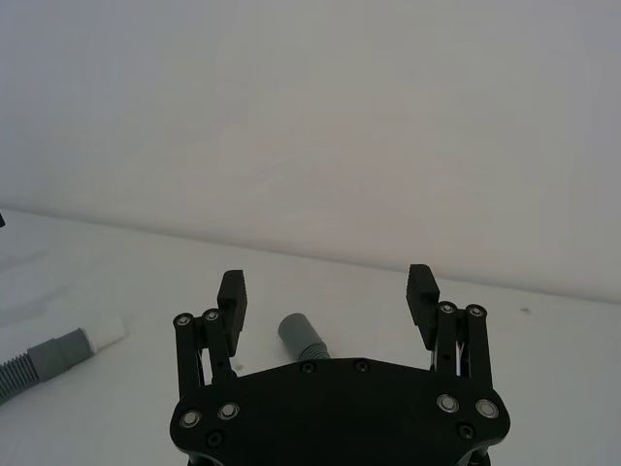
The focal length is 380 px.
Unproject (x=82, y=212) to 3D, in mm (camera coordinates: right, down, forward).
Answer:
(-301, -27, 496)

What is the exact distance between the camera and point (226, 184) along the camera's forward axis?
43.1 centimetres

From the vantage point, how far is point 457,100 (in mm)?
331

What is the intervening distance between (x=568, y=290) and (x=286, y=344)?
1.037 ft

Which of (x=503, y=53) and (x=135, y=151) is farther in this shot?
(x=135, y=151)

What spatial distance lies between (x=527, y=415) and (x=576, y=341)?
0.358ft

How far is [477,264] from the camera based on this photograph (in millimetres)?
411

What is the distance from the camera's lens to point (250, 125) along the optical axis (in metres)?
0.391

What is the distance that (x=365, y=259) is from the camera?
436mm

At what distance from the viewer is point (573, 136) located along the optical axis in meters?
0.325

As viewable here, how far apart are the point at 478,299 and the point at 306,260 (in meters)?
0.184

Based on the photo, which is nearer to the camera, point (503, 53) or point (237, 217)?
point (503, 53)

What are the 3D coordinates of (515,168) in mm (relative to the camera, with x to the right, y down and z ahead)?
(188, -60, 350)

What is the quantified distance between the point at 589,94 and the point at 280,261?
318mm

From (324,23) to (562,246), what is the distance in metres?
0.313

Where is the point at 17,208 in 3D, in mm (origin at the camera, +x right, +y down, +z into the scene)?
(-402, -34, 515)

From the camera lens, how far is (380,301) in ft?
1.226

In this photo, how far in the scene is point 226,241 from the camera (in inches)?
18.29

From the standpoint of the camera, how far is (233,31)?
1.144 ft

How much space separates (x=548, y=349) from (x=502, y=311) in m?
0.052

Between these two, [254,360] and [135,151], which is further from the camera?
[135,151]
